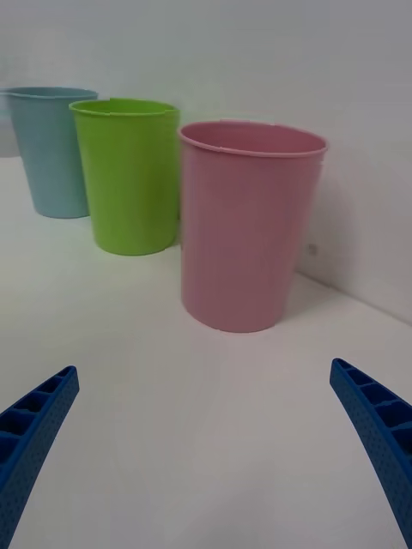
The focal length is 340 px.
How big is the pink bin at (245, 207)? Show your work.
Physical size ≈ 26.5 cm
Edge pixels: (253, 122), (253, 331)
Size in the image = 331 - 122 = 209 px
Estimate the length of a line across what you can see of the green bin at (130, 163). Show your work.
Physical size ≈ 26.7 cm
Edge pixels: (124, 99), (124, 254)
Size in the image = 254 - 99 = 155 px
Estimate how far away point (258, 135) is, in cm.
43.0
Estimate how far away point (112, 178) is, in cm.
48.7
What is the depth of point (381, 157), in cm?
40.4
